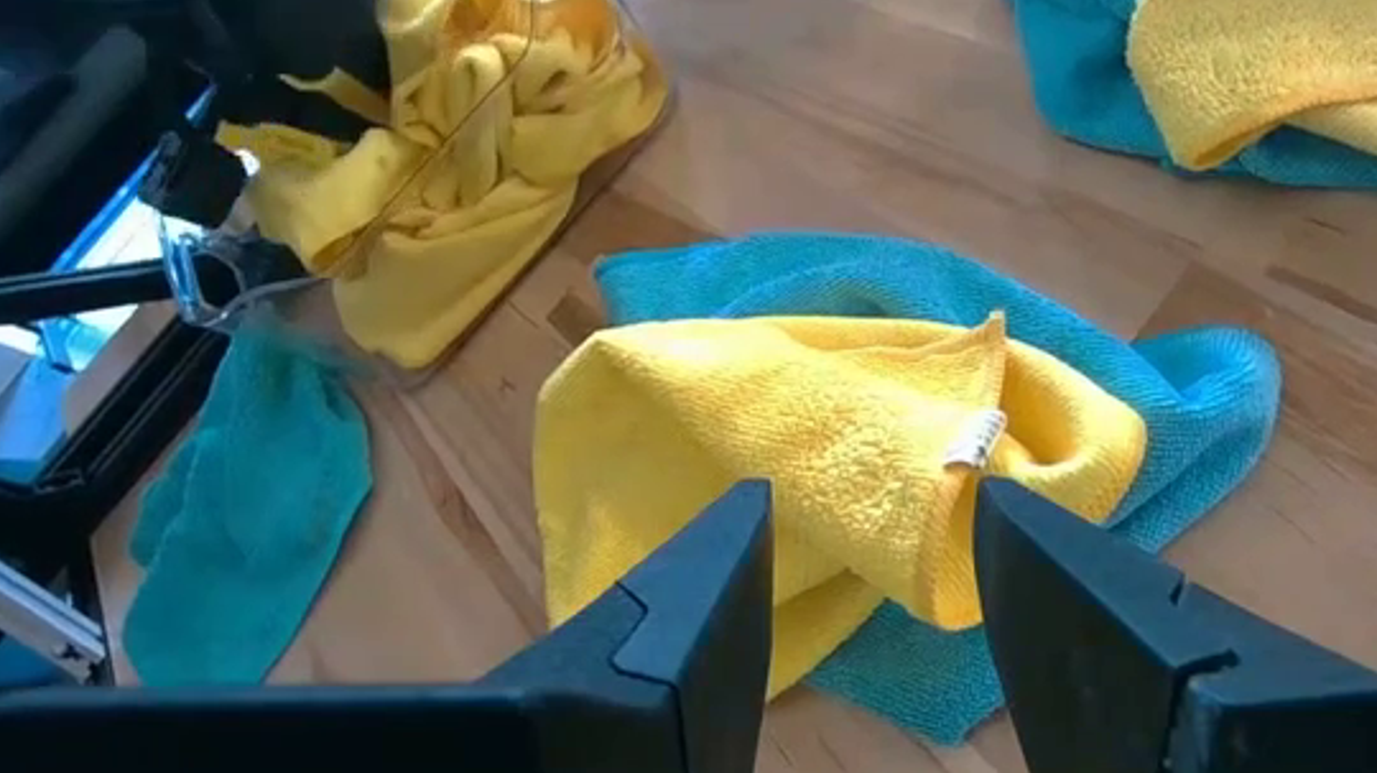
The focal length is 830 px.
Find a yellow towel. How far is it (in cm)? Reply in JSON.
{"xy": [832, 406], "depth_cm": 24.6}
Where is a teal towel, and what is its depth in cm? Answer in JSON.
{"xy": [1194, 378], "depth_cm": 23.9}
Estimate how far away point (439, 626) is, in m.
0.369
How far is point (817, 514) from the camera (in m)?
0.233
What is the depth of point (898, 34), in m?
0.395
